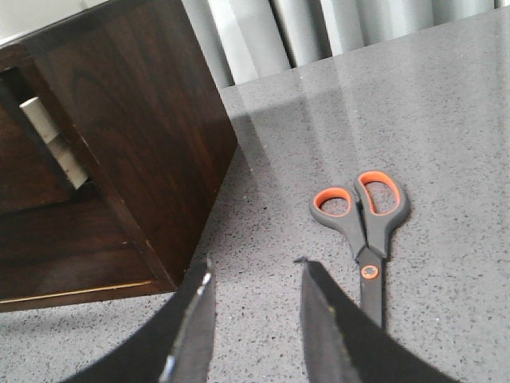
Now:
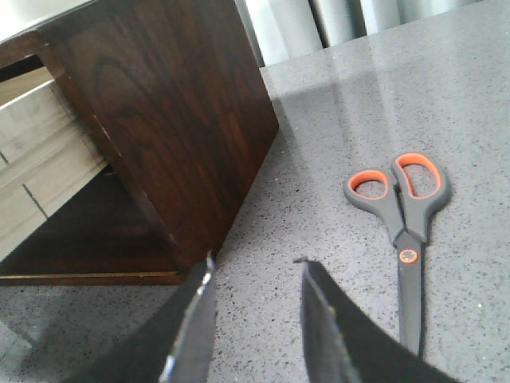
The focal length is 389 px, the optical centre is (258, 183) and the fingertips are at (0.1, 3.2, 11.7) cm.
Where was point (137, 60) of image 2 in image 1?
[109, 74]
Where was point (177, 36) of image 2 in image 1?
[143, 54]
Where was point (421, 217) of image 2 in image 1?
[382, 234]
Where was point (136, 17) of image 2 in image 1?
[107, 35]
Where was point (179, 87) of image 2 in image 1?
[148, 101]
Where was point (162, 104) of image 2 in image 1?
[134, 116]
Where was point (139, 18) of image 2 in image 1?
[109, 36]
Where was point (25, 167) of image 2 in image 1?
out of view
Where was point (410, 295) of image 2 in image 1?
[371, 310]
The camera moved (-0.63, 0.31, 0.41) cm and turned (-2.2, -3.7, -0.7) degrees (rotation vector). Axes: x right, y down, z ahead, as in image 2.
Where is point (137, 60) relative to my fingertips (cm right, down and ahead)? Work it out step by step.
In image 1: (109, 74)
Lens distortion: small
Corrected for the turn = (109, 74) rotated by (2.2, 3.7, 0.7) degrees = (137, 59)
Disparity in y = 59 − 60 = -1 px, too small to triangulate
Depth ≈ 27.3 cm
Right of the camera ≈ -8.4 cm
Down from the camera ≈ -8.5 cm
Offset = (right, down, depth) − fingertips = (-8.4, -8.5, 27.3) − (0.1, 3.2, 11.7) = (-8.5, -11.7, 15.6) cm
Between the fingers? no
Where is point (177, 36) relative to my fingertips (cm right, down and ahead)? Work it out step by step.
In image 1: (143, 54)
Lens distortion: small
Corrected for the turn = (143, 54) rotated by (2.2, 3.7, 0.7) degrees = (170, 38)
Disparity in x = 170 − 177 = -7 px, too small to triangulate
Depth ≈ 31.8 cm
Right of the camera ≈ -6.5 cm
Down from the camera ≈ -11.9 cm
Offset = (right, down, depth) − fingertips = (-6.5, -11.9, 31.8) − (0.1, 3.2, 11.7) = (-6.6, -15.1, 20.1) cm
Between the fingers? no
